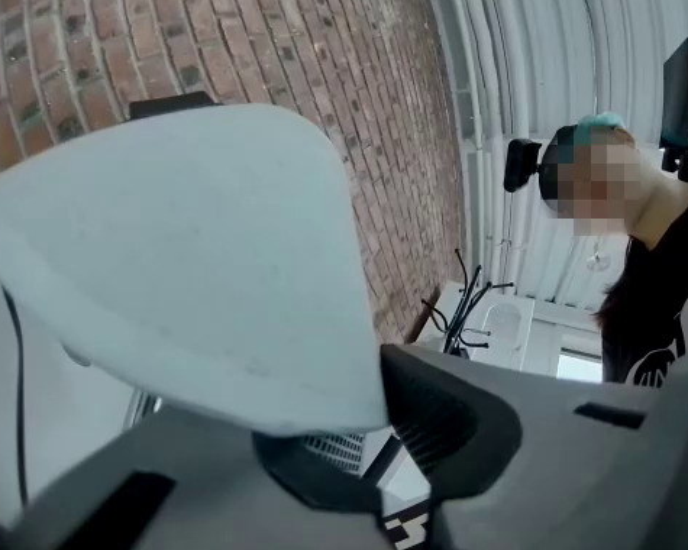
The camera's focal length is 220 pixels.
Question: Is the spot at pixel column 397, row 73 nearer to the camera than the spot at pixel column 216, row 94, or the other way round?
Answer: The spot at pixel column 216, row 94 is the nearer one.

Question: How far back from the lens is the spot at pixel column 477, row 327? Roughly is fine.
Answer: The camera is 1067 mm from the spot at pixel column 477, row 327.

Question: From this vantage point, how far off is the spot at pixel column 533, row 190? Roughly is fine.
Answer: Close to 1324 mm.

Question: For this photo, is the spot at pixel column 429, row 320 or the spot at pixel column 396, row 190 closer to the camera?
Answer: The spot at pixel column 396, row 190 is the nearer one.

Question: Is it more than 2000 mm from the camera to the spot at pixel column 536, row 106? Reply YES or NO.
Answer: NO

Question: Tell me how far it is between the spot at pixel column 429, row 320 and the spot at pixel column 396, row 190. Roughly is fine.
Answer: Roughly 789 mm.

